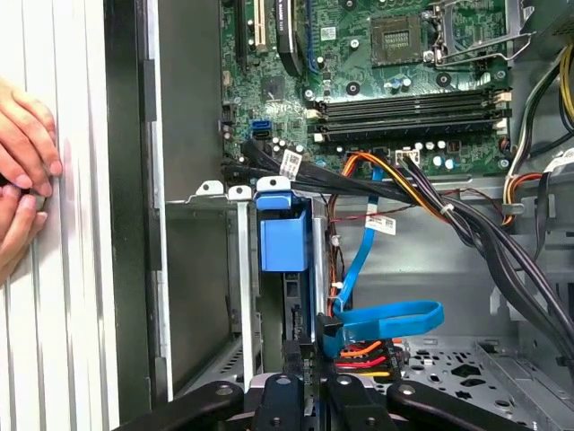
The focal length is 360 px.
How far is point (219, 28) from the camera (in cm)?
33.5
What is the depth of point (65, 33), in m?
0.39
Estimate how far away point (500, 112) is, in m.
0.27
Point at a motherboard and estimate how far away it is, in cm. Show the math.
Pixel: (327, 80)
Edges: (222, 87), (508, 87)
Apparent span = 508 - 222 = 286 px
Real span ≈ 24.7 cm
Distance from the camera = focal length * real span / apparent span = 360 * 24.7 / 286 = 31.1 cm
